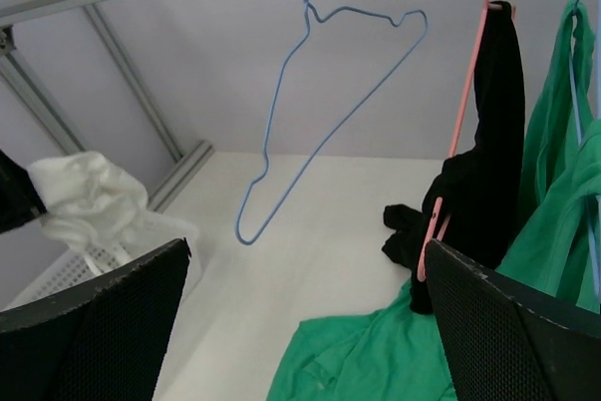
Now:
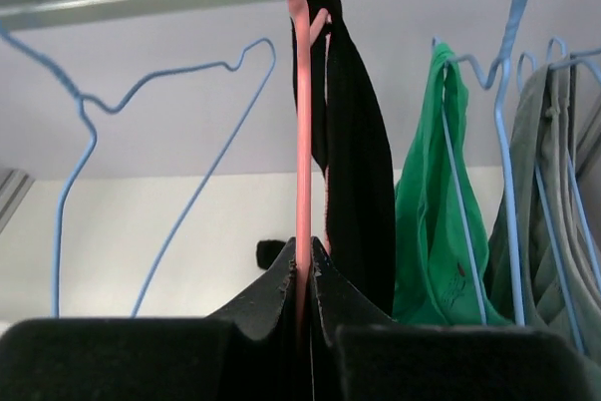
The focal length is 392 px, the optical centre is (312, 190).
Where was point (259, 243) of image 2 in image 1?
[386, 207]
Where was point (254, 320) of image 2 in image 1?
on the gripper
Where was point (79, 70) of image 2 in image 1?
[270, 55]
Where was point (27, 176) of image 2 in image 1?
[211, 146]
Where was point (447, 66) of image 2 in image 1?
[575, 13]
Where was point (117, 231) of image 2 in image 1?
[270, 190]
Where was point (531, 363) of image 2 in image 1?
on the gripper
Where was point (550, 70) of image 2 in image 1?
out of view
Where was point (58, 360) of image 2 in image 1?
on the gripper
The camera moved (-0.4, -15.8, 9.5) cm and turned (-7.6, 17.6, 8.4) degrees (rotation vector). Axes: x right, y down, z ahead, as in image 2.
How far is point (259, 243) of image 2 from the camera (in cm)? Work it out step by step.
Match in image 1: (386, 207)
Lens distortion: small
Without the rotation = (386, 207) rotated by (7.6, -17.6, -8.4) degrees = (263, 153)
Shift in y = 153 - 243 = -90 px
Pixels from centre = 153 - 190 = -37 px
Depth = (focal length * move down - pixels from centre * move ahead) / shift = (392 * (-15.8) - (-37) * 9.5) / (-90) = (-6193.6 - (-351.5)) / (-90) = -5842.1 / (-90) = 64.9 cm
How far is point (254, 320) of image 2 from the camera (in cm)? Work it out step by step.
Match in image 1: it moves with the camera, so can't triangulate
Estimated depth: about 7.5 cm
